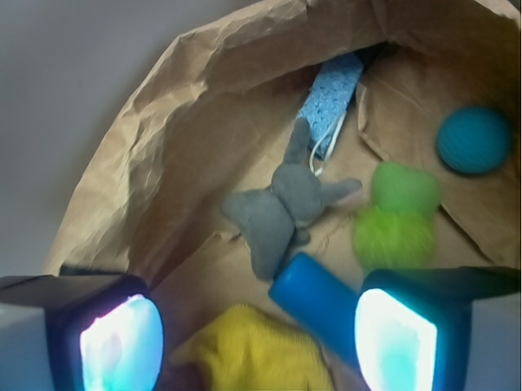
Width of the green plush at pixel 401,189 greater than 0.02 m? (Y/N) Y
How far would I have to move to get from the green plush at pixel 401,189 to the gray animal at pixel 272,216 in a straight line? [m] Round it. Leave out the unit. 0.07
